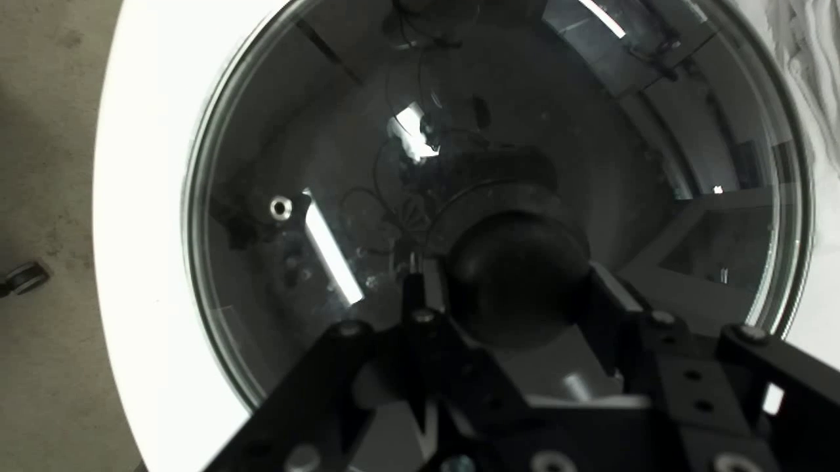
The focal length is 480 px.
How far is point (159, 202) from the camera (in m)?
0.31
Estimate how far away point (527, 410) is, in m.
0.09
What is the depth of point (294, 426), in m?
0.09
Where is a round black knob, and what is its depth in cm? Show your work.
Location: (519, 278)
Edges: (517, 212), (517, 350)
Apparent span = 350 - 212 = 138 px
Physical span ≈ 4.6 cm
Depth = focal length * physical span / apparent span = 480 * 4.6 / 138 = 16.0 cm
